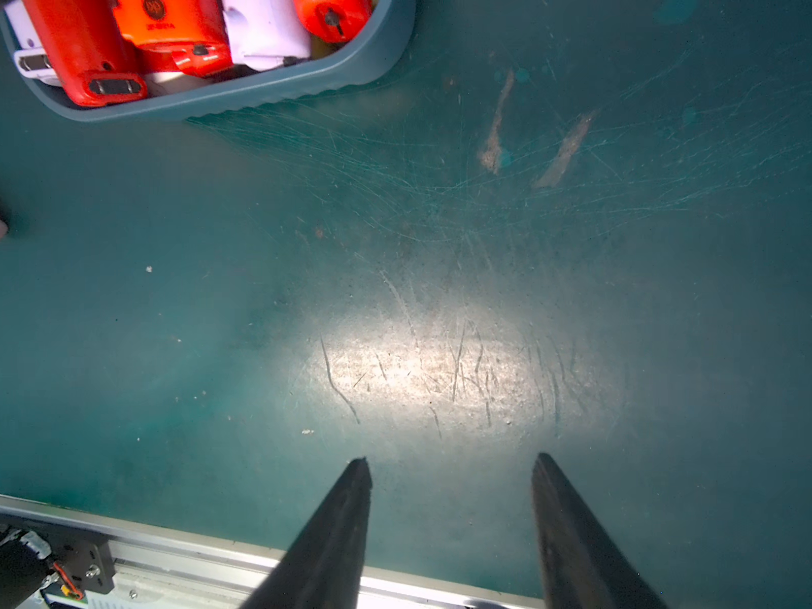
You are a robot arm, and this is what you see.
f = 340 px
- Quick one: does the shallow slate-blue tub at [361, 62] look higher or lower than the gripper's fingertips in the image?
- Higher
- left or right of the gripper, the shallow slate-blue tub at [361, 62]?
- Left
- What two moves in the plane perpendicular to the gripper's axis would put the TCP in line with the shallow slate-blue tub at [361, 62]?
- Left by 46 mm / up by 109 mm
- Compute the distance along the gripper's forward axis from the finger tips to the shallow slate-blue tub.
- 145 mm
